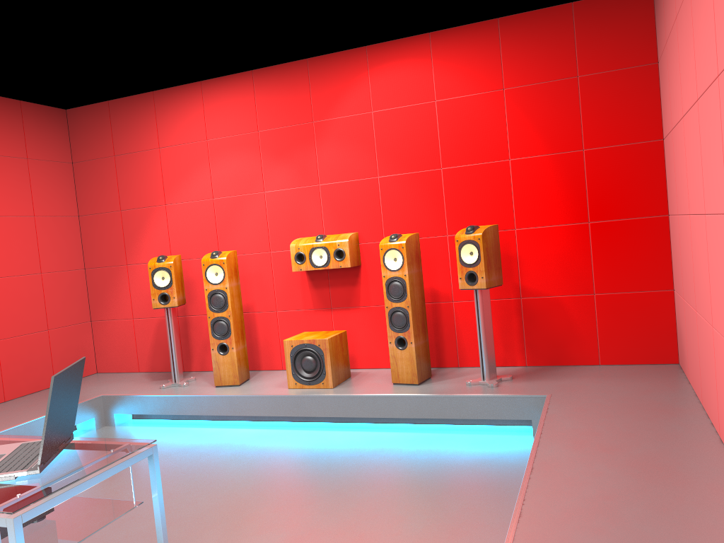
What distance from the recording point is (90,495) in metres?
3.52

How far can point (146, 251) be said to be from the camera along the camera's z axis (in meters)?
5.67

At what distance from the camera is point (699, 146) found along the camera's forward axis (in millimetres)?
2767

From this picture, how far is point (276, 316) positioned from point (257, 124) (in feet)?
5.25

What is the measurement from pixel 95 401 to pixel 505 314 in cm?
323

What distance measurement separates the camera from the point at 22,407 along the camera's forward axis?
15.7 ft

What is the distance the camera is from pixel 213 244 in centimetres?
541

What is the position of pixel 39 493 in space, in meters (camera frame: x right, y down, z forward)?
(-0.87, 0.60, 1.68)

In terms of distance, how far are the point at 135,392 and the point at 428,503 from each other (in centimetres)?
289

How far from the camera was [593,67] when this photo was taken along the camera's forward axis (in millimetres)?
4241

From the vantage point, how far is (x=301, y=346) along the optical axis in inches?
177

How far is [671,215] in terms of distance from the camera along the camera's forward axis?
4030 millimetres

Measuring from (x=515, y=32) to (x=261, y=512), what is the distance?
3.52m

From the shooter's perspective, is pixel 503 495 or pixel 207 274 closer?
pixel 503 495

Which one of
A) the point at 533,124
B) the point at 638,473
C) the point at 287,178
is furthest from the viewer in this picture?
the point at 287,178

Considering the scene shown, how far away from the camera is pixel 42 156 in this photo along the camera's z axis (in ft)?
18.3

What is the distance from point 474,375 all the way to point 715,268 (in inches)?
83.0

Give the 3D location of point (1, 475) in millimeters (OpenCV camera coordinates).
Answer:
(-1038, 587, 1806)

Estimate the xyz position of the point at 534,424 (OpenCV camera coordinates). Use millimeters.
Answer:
(1046, 926, 3794)

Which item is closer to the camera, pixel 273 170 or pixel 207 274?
pixel 207 274

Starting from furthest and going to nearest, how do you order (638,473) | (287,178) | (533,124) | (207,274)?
(287,178) → (207,274) → (533,124) → (638,473)

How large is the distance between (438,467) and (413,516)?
1.95 feet
